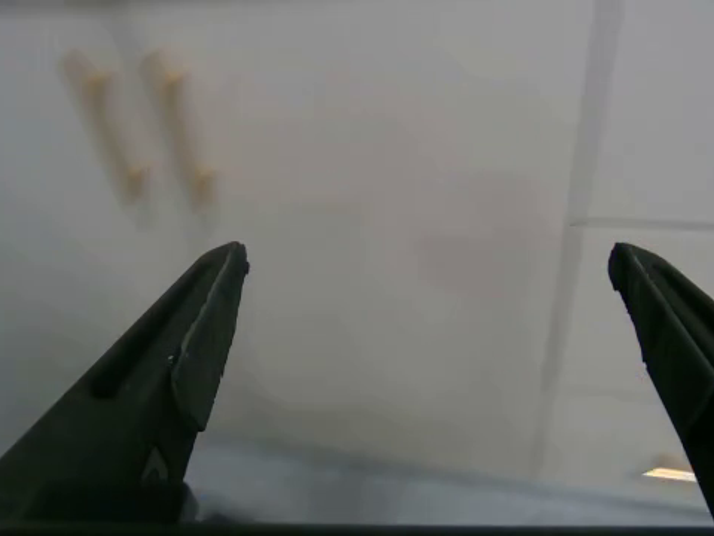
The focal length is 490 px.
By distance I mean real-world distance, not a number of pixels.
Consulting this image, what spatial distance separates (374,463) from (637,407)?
0.406 meters

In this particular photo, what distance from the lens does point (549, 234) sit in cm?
43.3

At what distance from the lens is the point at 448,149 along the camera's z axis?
16.22 inches

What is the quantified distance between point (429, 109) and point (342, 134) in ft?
0.266

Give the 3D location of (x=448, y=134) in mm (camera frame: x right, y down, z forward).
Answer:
(78, -113, 404)

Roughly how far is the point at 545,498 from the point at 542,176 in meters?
0.531

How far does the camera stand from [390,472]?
2.550ft

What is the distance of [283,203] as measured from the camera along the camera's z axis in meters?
0.495

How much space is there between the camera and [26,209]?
609 millimetres

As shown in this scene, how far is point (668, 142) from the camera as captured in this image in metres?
0.358

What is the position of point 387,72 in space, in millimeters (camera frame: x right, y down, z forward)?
(25, -157, 386)

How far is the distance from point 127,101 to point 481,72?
0.329 metres

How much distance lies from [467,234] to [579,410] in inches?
10.98

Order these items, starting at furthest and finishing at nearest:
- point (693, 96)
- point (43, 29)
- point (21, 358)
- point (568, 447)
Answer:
point (21, 358)
point (568, 447)
point (43, 29)
point (693, 96)

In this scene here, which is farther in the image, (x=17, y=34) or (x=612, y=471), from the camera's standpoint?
(x=612, y=471)

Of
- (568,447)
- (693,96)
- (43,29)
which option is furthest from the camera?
(568,447)

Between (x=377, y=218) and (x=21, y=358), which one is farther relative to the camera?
(x=21, y=358)

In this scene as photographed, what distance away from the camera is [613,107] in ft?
1.166

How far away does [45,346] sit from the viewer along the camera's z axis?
0.810 meters

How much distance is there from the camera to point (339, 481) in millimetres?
811

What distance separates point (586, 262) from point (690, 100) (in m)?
0.161

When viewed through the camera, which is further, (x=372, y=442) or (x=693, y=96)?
(x=372, y=442)

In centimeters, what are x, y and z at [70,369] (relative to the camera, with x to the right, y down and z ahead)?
(-47.2, 16.9, 83.5)
